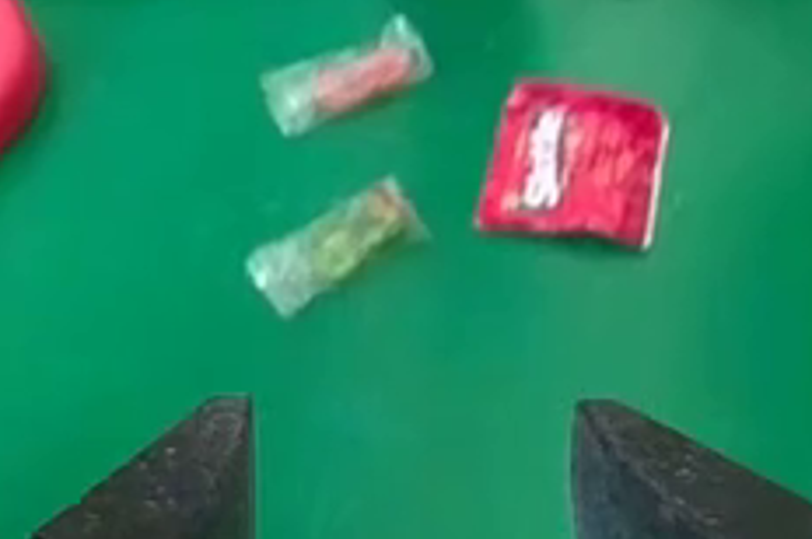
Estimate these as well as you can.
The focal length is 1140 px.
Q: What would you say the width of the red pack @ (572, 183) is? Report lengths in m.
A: 0.072 m
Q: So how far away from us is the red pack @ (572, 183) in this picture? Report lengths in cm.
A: It's 48.9 cm away.
